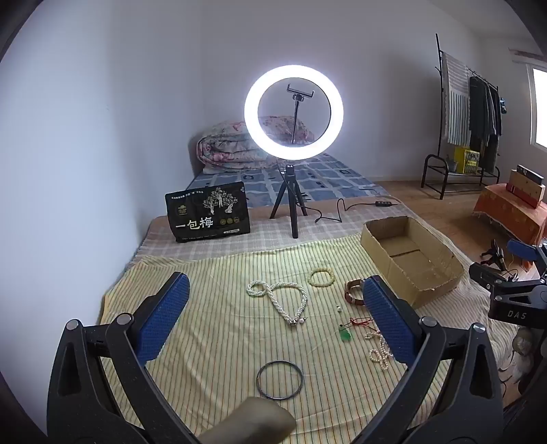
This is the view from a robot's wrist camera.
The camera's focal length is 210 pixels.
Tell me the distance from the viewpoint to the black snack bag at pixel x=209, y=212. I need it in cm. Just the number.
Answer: 58.2
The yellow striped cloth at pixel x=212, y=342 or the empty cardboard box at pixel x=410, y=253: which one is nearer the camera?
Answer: yellow striped cloth
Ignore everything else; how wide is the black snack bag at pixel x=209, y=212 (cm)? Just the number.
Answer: 14.7
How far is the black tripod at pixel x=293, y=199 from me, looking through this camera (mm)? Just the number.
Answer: 600
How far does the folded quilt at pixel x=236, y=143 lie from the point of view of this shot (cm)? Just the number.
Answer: 122.3
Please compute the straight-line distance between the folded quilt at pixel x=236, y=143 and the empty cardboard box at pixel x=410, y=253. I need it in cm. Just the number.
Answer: 110.1
